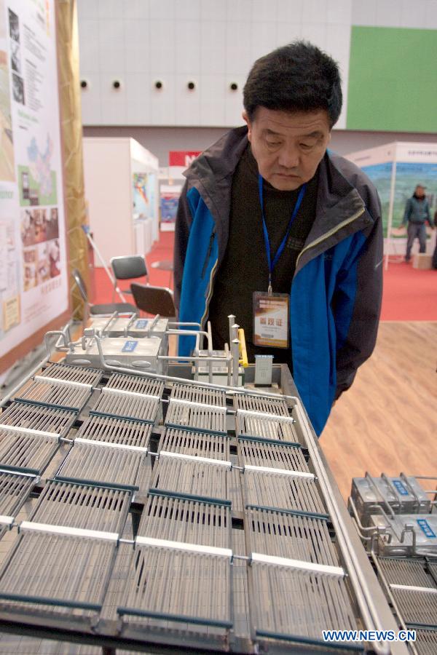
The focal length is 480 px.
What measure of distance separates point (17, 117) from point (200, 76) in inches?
417

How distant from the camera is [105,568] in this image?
23.7 inches

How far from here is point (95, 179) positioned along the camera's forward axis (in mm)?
8367

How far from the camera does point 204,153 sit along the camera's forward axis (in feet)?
5.52

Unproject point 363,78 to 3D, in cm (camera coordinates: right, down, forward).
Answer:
(384, -659, 1276)

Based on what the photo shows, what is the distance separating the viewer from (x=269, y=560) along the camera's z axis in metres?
0.64

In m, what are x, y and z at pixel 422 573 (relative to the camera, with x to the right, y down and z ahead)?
(0.63, 0.77, 1.50)

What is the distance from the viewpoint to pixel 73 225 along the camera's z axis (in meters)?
5.08

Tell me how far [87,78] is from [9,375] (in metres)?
11.3

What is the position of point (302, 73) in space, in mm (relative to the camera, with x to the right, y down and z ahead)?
(211, -636, 1210)

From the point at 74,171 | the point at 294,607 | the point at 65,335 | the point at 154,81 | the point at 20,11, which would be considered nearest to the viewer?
the point at 294,607

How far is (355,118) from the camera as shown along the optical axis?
13023 millimetres

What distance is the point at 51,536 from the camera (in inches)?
25.5

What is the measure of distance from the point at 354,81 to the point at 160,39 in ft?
16.9

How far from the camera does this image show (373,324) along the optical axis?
171 cm

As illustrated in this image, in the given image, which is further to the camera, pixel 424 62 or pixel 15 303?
pixel 424 62

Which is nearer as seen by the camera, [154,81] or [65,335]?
[65,335]

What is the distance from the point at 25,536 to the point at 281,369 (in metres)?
0.88

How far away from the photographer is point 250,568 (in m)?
0.63

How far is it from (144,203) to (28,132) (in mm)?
6952

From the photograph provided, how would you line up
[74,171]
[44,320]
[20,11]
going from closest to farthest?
[20,11]
[44,320]
[74,171]

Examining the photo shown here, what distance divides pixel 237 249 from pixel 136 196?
7824 mm
